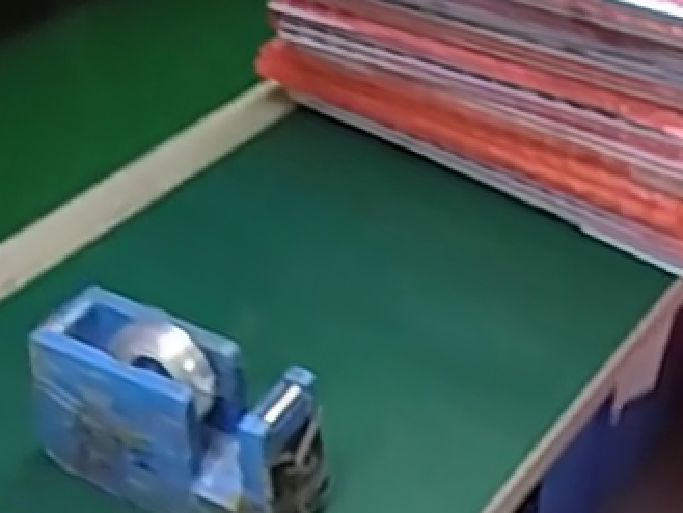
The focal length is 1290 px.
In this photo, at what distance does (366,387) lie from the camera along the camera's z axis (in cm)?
67.1

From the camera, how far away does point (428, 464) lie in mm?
631

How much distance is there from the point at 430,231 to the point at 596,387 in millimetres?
159

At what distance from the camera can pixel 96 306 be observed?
0.60m

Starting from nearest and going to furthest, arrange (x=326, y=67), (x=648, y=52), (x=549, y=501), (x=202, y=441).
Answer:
(x=202, y=441) < (x=648, y=52) < (x=326, y=67) < (x=549, y=501)

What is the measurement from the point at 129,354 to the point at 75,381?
0.089ft

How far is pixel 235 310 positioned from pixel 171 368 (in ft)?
0.41

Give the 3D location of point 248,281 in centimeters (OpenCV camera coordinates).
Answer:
(-5.3, 1.4, 73.0)

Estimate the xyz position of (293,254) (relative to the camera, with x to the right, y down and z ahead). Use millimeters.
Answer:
(-28, -1, 759)

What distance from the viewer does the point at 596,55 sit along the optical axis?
71.9 centimetres

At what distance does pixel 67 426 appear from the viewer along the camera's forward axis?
0.58m

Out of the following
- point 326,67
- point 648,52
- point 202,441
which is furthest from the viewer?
point 326,67

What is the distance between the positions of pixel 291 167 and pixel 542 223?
0.17 m

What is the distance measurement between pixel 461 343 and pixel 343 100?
0.23 metres

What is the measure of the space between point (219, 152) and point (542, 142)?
0.745 feet

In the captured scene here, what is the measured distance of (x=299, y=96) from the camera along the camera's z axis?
0.88 metres

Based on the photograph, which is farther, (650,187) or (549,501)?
(549,501)

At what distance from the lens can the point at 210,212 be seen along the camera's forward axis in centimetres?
80.3

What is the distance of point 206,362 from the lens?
579 mm

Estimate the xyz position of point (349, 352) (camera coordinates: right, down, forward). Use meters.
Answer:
(0.004, 0.051, 0.691)

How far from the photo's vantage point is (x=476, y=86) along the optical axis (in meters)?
0.77

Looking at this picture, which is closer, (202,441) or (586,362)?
(202,441)

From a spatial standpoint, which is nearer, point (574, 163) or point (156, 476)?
point (156, 476)
